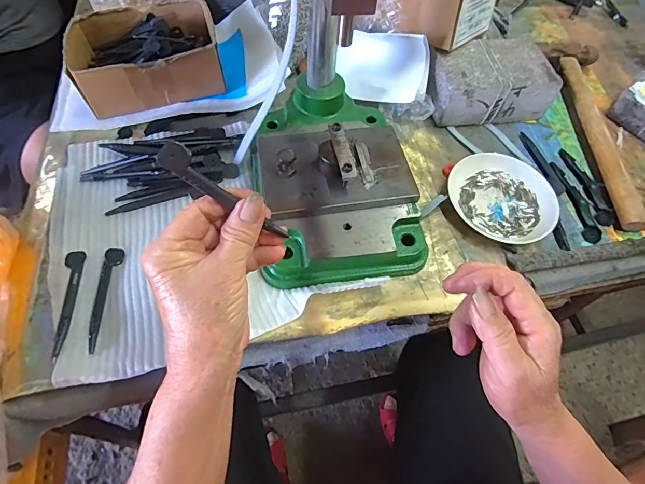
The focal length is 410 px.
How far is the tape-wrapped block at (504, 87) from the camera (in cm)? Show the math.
Opposite edges: (429, 86), (561, 79)
Actual span ≈ 17.8 cm
Span in the image = √((561 - 429)² + (86 - 79)²) = 132 px
Depth = focal length · actual span / span in the image = 410 · 17.8 / 132 = 55.3 cm
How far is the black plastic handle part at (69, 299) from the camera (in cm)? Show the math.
Opposite edges: (78, 251), (53, 361)
Actual span ≈ 10.1 cm
Span in the image = √((78 - 53)² + (361 - 251)²) = 113 px
Depth = focal length · actual span / span in the image = 410 · 10.1 / 113 = 36.6 cm
